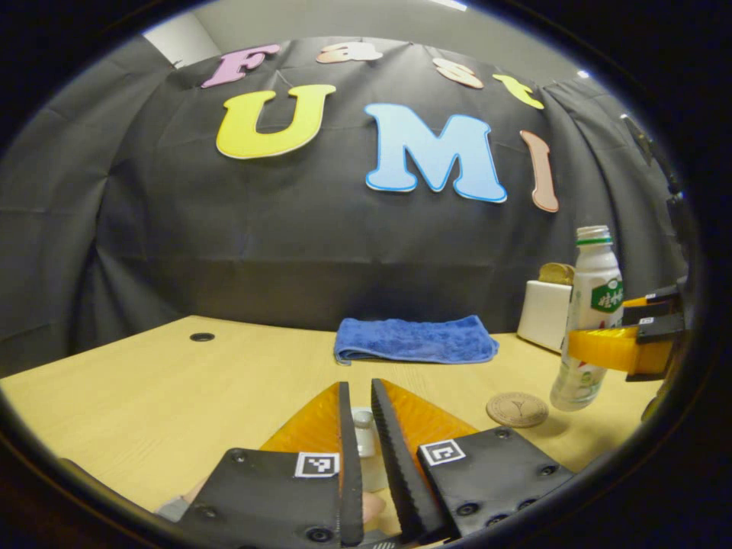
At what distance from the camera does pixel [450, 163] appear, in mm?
512 millimetres

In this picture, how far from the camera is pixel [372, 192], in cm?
52.2 centimetres

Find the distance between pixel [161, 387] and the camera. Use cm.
19.8 centimetres

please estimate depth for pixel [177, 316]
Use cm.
54.2 centimetres

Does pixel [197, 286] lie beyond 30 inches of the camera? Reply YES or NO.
NO

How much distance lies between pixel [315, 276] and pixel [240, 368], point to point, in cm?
28.7 centimetres

